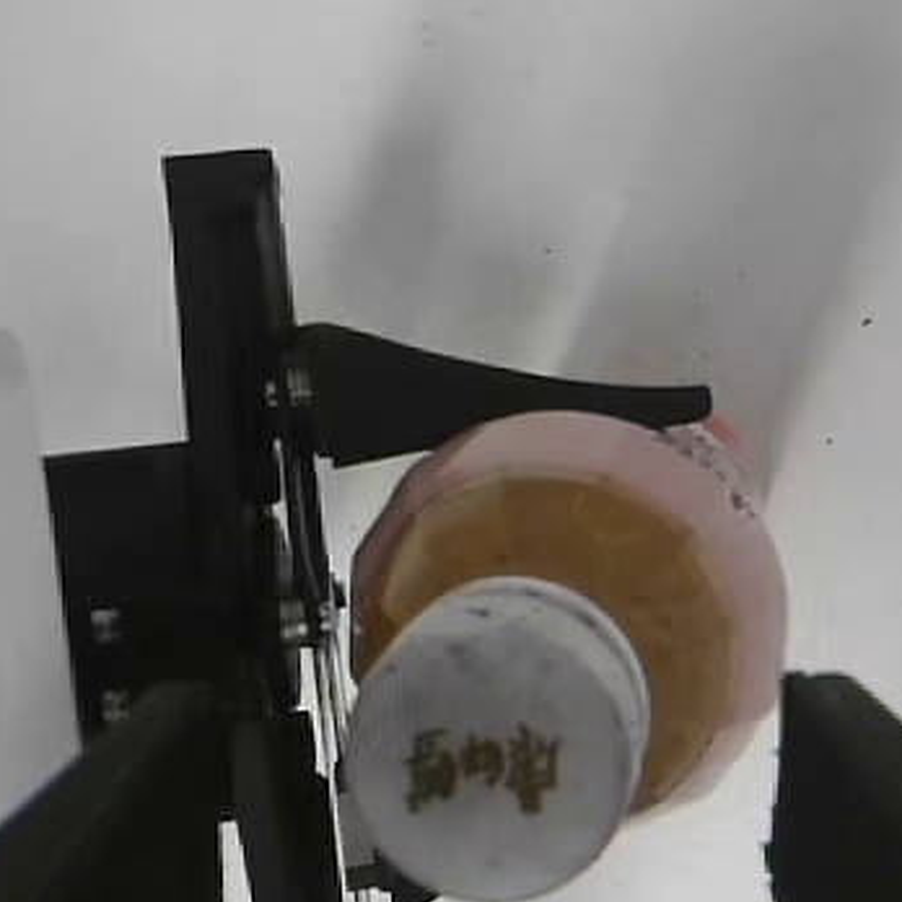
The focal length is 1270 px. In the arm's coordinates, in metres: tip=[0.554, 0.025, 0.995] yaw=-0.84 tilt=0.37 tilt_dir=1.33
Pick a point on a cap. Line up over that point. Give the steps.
Cap: pixel (493, 734)
Going straight down, the gripper lands at: (499, 774)
Offset right in the image ≈ 0.004 m
Offset up in the image ≈ 0.010 m
Image right, in the arm's axes = (cos(yaw), sin(yaw)) = (cos(-0.84), sin(-0.84)) = (0.667, -0.745)
Image up, in the arm's axes = (-sin(yaw), cos(yaw)) = (0.745, 0.667)
Move = offset right × image right + offset up × image up = 0.004 × (0.667, -0.745) + 0.010 × (0.745, 0.667) = (0.010, 0.004) m
Target = tip + move = (0.554, 0.025) + (0.010, 0.004) = (0.564, 0.029) m
Distance to move = √(0.010² + 0.004²) = 0.011 m
Lined up before moving (within 0.02 m)? 0.011 < 0.02, so yes
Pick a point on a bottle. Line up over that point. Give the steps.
Bottle: pixel (675, 571)
Going straight down, the gripper lands at: (499, 774)
Offset right in the image ≈ 0.015 m
Offset up in the image ≈ 0.017 m
Image right, in the arm's axes = (cos(yaw), sin(yaw)) = (cos(-0.84), sin(-0.84)) = (0.667, -0.745)
Image up, in the arm's axes = (-sin(yaw), cos(yaw)) = (0.745, 0.667)
Move = offset right × image right + offset up × image up = 0.015 × (0.667, -0.745) + 0.017 × (0.745, 0.667) = (0.023, 0.000) m
Target = tip + move = (0.554, 0.025) + (0.023, 0.000) = (0.577, 0.025) m
Distance to move = √(0.023² + 0.000²) = 0.023 m
Lined up before moving (within 0.02 m)? 0.023 ≥ 0.02, so no
